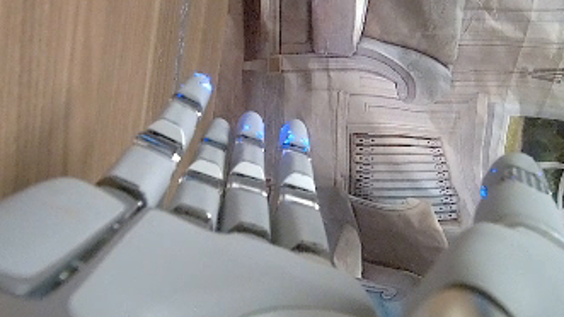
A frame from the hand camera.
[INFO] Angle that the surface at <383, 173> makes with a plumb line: 1°
